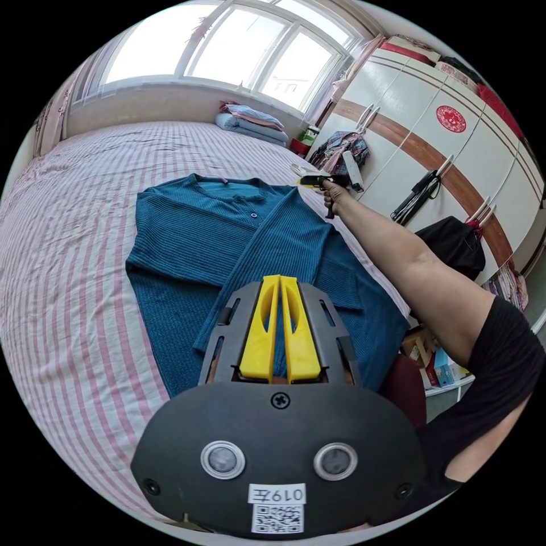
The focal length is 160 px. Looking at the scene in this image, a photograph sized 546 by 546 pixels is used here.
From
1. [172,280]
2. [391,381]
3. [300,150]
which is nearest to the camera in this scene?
[172,280]

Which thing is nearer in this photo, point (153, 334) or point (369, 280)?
point (153, 334)

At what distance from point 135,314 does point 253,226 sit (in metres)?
0.366

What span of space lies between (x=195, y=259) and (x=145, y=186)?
41.1 centimetres

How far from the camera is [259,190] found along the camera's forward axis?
2.030 ft

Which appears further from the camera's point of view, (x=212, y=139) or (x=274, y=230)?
(x=212, y=139)

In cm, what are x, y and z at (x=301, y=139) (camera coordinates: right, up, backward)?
(45.7, 240.4, -219.3)

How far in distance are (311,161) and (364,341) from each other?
2.467 meters

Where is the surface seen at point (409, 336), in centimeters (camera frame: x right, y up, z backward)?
(172.8, -78.0, -154.0)

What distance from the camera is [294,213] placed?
0.609 meters

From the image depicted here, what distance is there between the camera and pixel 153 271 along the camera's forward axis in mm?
254

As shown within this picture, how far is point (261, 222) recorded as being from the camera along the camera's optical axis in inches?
18.83

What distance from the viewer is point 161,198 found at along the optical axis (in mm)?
355

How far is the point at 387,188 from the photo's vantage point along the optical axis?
1.526 metres

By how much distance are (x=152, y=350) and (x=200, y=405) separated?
0.801 feet

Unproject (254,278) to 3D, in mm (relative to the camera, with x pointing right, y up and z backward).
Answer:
(-43, -5, -334)

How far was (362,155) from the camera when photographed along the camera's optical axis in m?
1.497

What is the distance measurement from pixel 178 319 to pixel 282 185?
0.793 metres

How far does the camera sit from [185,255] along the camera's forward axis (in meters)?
0.306

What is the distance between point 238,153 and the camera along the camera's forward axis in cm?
83.0

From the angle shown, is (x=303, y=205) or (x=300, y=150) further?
(x=300, y=150)

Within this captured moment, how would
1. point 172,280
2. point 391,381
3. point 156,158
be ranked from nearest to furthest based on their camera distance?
point 172,280
point 391,381
point 156,158

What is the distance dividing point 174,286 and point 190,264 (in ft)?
0.183
